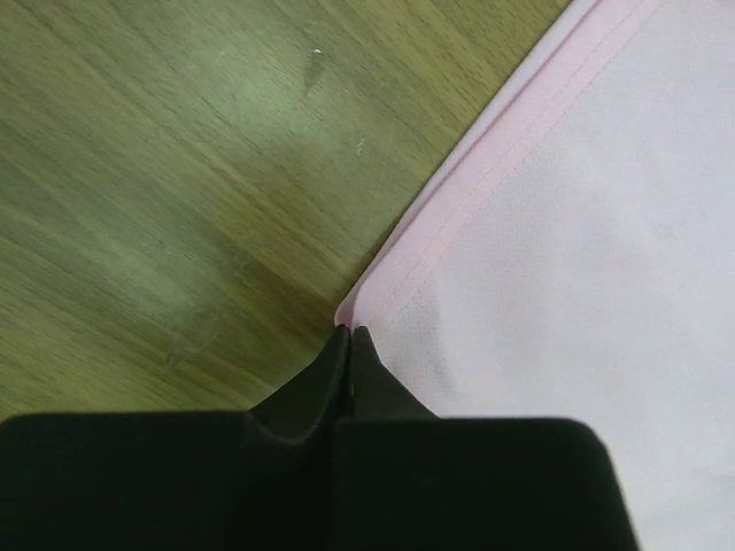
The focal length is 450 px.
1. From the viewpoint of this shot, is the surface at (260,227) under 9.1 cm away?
No
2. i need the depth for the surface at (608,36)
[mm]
Approximately 152 mm
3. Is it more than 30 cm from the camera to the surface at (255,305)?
No
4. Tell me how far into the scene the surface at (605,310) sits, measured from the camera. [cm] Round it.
Approximately 18 cm
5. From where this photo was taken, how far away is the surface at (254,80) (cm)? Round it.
Approximately 13 cm
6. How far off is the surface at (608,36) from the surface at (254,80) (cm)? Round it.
Approximately 12 cm
